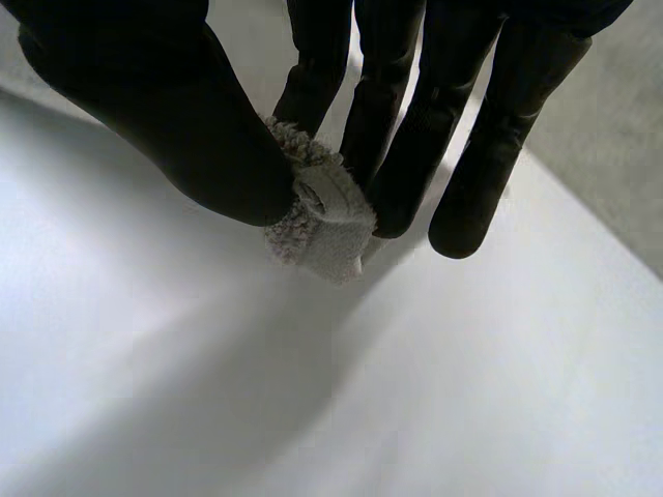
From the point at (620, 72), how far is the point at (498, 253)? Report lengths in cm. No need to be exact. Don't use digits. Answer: Thirty-two centimetres
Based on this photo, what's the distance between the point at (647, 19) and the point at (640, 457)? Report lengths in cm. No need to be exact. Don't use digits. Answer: Fifty centimetres
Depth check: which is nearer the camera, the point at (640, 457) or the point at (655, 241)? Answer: The point at (640, 457)
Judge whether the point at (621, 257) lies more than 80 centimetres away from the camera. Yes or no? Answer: No
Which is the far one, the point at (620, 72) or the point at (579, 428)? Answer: The point at (620, 72)
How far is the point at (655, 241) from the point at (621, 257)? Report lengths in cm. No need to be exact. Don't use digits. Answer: Six centimetres
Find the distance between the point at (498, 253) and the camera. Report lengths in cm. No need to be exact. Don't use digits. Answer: Forty-four centimetres
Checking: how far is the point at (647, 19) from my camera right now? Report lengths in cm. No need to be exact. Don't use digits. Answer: Fifty centimetres
